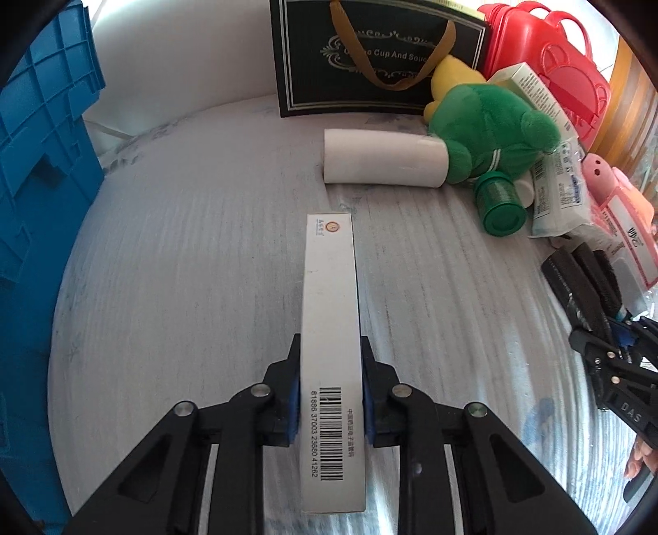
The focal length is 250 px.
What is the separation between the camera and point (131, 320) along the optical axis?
14.2 centimetres

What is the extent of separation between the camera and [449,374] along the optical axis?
12.7 cm

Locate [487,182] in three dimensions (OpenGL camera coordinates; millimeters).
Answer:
(133, 80, -169)

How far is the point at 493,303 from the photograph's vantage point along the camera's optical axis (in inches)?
5.85

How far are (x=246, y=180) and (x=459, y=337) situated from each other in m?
0.212

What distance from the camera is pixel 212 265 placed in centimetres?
16.4

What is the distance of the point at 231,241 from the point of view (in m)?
0.174

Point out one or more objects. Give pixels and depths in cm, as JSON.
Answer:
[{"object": "long white box", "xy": [332, 354], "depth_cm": 9.2}]

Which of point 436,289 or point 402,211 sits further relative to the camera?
point 402,211

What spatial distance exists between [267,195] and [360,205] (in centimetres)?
7.7

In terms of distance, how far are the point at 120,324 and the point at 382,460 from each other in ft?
0.646

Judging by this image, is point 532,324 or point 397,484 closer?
point 397,484

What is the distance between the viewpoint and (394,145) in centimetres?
17.2

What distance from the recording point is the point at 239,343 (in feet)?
0.452

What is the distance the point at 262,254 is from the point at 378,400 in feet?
0.410

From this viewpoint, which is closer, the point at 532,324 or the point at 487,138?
the point at 532,324

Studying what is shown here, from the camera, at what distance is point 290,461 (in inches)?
4.16

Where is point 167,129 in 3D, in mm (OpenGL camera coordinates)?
(-261, 242, -295)
